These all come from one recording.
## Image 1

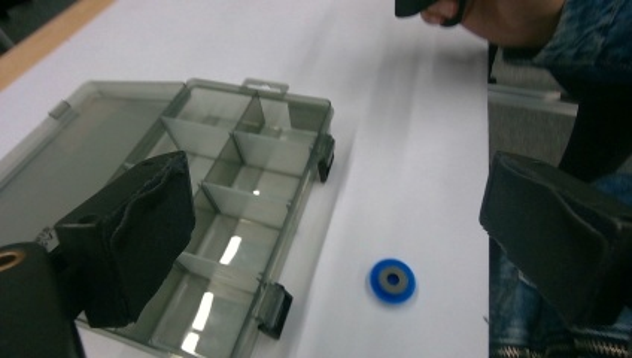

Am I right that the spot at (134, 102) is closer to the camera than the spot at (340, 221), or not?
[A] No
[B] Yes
A
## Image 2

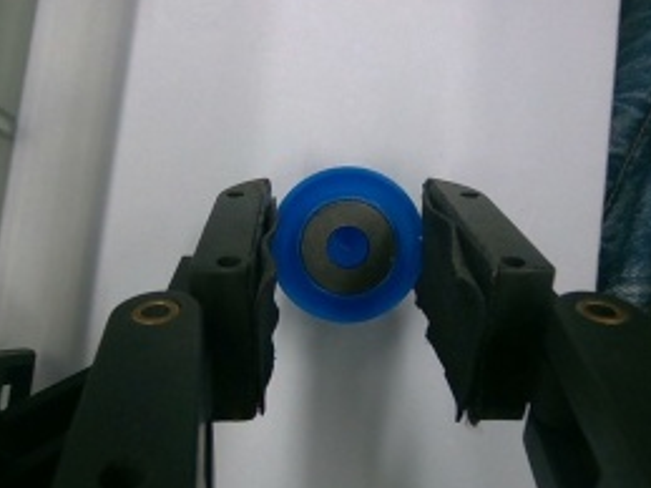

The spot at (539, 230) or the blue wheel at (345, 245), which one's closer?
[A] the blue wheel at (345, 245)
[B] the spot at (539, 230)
A
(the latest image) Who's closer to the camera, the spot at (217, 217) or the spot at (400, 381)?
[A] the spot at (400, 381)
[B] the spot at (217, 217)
B
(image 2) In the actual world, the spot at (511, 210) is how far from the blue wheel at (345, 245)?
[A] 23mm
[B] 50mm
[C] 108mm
B
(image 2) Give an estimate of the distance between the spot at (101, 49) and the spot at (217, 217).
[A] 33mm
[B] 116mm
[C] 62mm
C
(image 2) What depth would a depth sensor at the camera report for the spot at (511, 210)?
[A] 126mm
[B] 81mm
A
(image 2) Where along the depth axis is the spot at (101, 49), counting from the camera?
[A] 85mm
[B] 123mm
B
